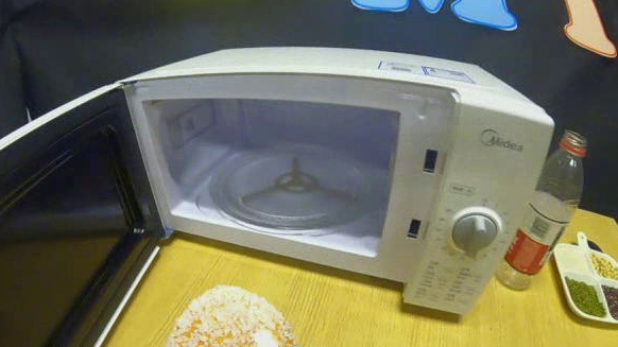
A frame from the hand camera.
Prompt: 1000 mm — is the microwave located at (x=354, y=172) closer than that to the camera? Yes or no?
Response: Yes.

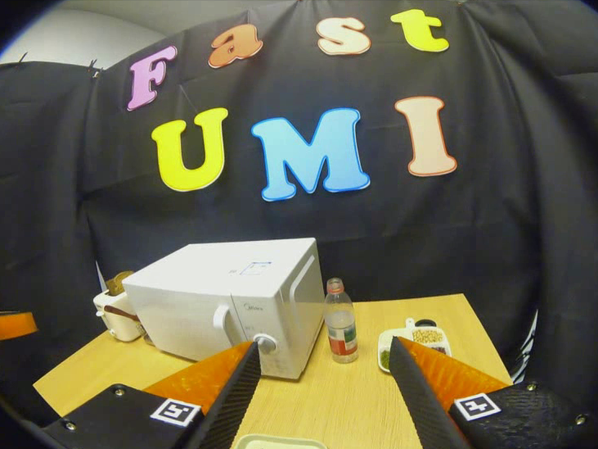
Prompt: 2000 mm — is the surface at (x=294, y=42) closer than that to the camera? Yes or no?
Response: Yes.

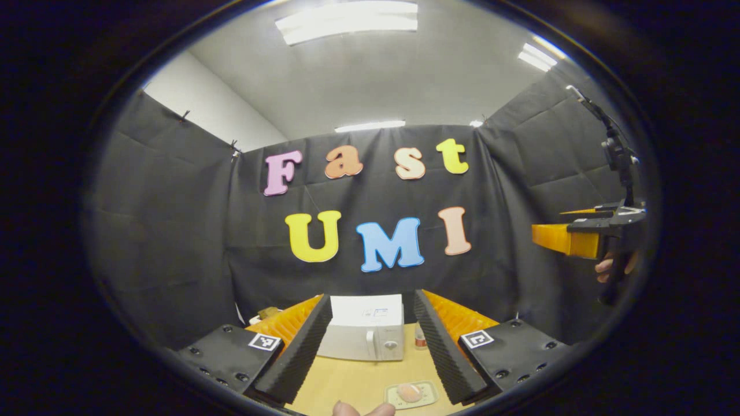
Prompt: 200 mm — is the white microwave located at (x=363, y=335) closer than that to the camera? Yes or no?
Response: No.

